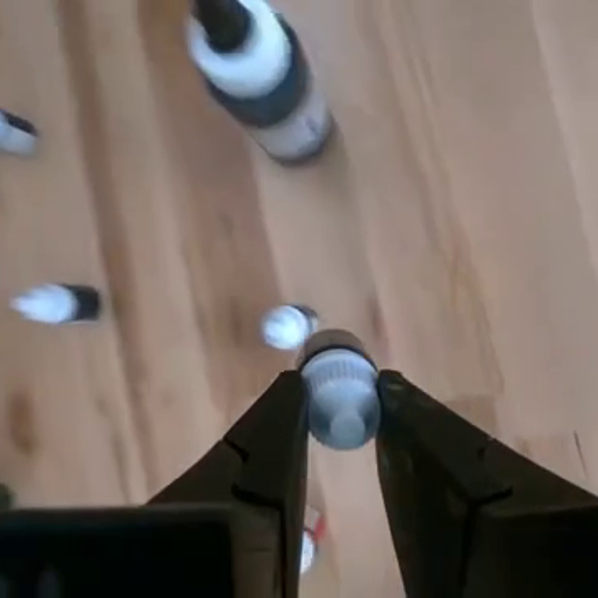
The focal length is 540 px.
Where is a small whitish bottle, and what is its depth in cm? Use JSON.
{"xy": [53, 304], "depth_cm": 24.2}
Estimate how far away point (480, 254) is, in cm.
23.5
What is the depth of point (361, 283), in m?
0.25
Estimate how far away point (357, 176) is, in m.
0.25
